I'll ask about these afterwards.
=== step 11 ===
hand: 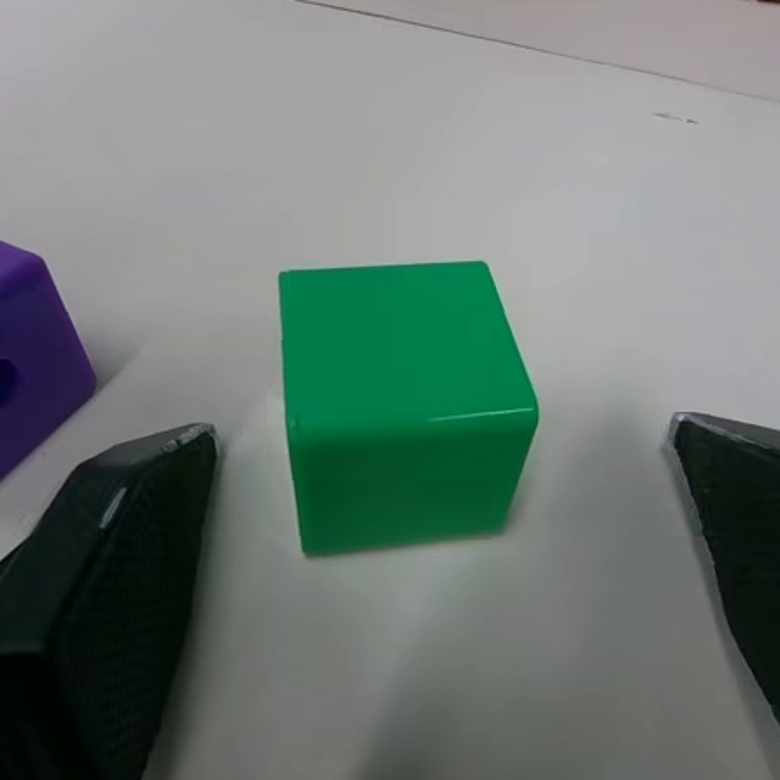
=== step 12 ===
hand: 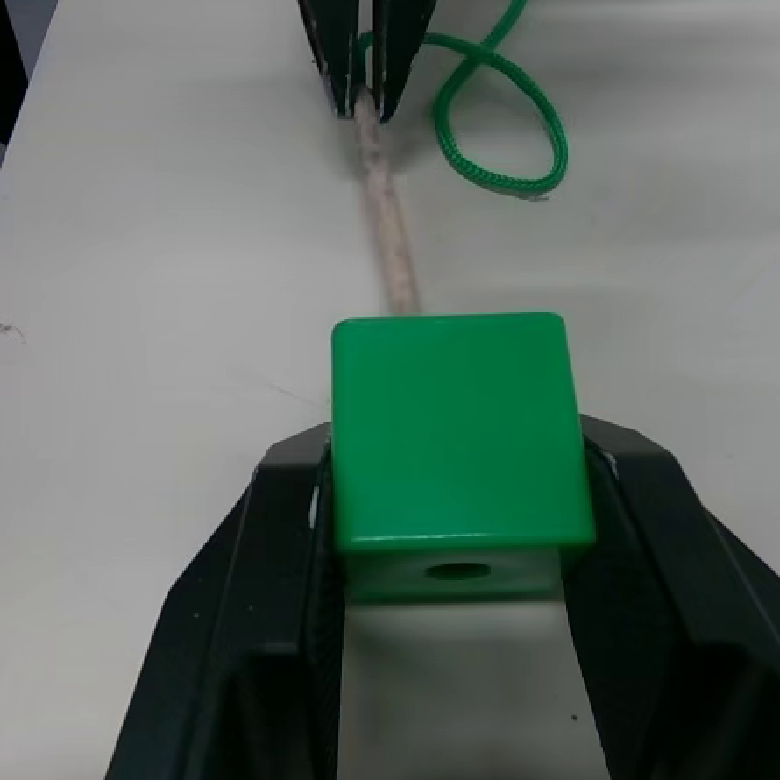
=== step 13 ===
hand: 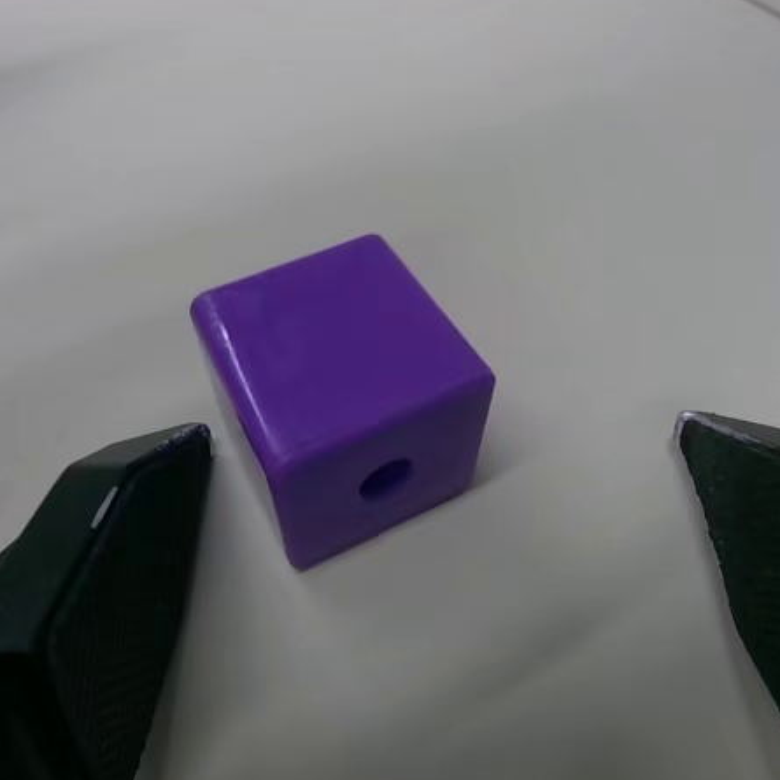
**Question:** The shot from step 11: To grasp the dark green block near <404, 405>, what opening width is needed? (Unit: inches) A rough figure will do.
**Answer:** 1 inch

